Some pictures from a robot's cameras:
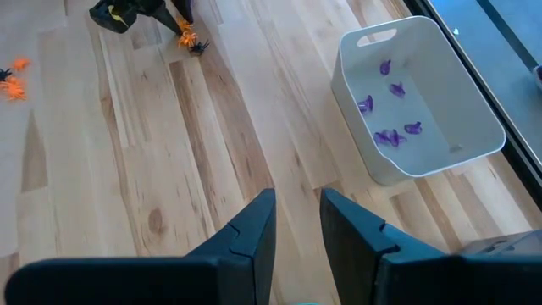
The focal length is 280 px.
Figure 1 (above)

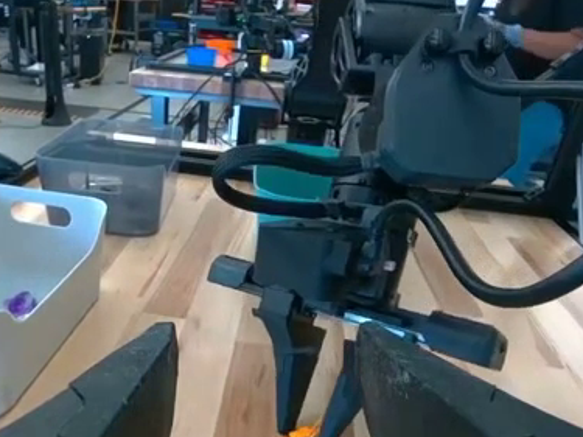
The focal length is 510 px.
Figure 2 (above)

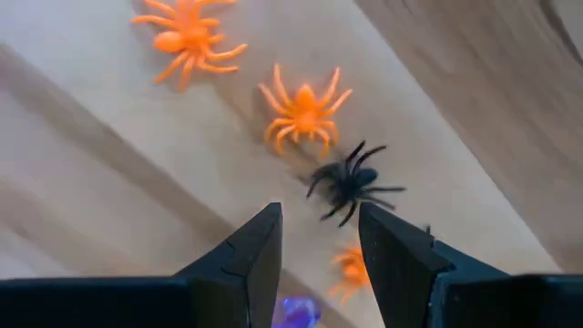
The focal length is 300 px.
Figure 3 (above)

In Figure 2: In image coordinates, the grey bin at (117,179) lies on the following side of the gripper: left.
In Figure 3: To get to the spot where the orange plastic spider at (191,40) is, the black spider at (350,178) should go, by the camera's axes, 2.1 inches to the left, 1.7 inches up and 0.8 inches back.
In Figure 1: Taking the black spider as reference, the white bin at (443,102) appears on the right side in the photo.
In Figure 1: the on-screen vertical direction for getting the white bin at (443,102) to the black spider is up
